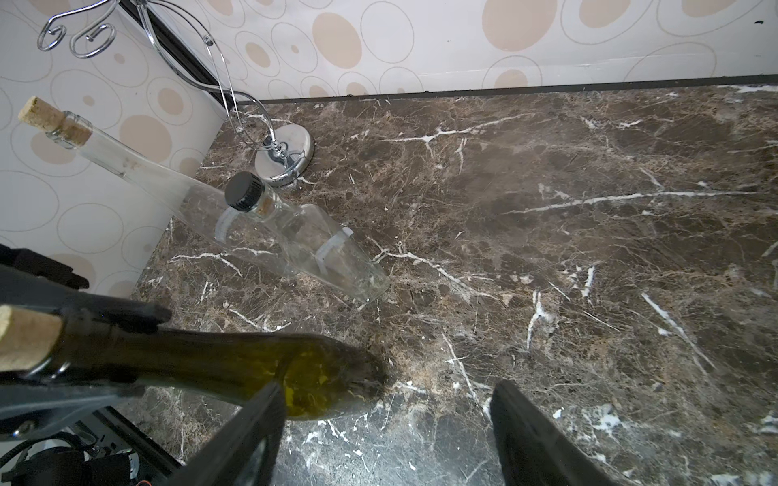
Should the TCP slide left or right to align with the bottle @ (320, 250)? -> left
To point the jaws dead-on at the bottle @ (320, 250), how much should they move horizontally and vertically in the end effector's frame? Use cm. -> 6.9 left, 4.0 down
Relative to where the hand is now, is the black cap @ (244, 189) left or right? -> left
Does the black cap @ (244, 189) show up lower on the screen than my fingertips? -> no
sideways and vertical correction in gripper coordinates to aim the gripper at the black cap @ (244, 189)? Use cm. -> 10.8 left, 3.0 up
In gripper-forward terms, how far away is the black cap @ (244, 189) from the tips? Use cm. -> 13.3
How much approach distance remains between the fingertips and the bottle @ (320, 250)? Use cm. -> 17.5
